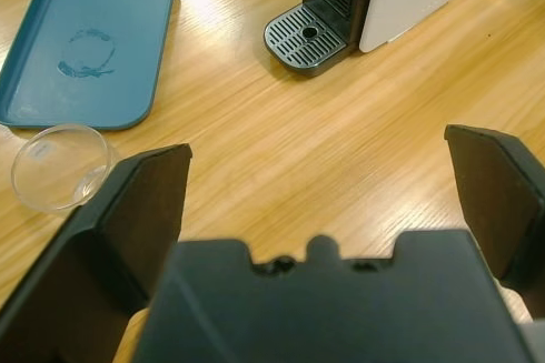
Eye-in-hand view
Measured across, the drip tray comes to 0.088 m.
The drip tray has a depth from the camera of 0.390 m.
